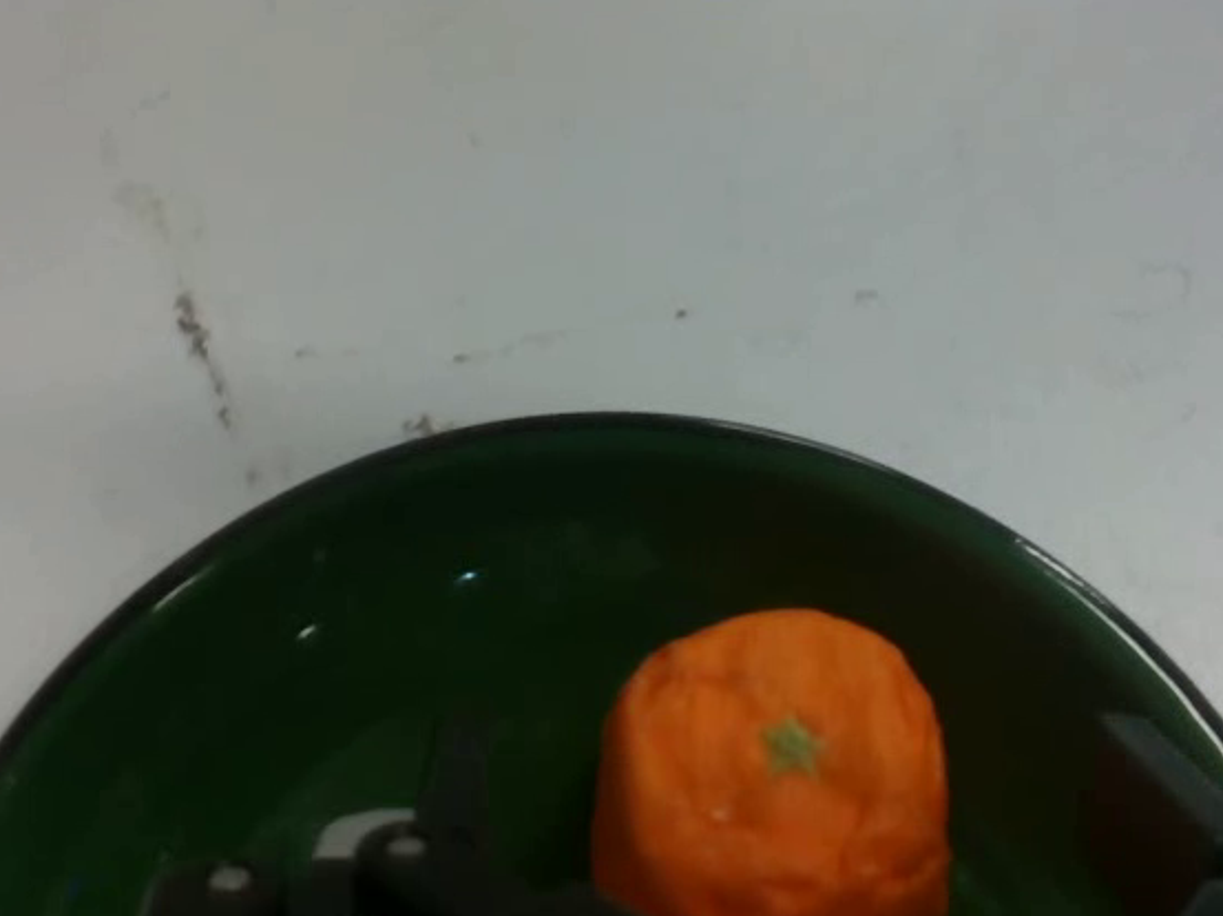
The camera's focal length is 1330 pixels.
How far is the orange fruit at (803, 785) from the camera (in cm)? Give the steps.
True size ≈ 5.2 cm
Opposite edges: (595, 792), (947, 781)
Size in pixels = √((947 − 595)² + (792 − 781)²) = 352 px
Depth = focal length × true size ÷ size in pixels = 1330 × 5.2 ÷ 352 = 19.6 cm
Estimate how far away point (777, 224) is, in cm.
29.6
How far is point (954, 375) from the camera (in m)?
0.28
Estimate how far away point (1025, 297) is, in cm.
28.4
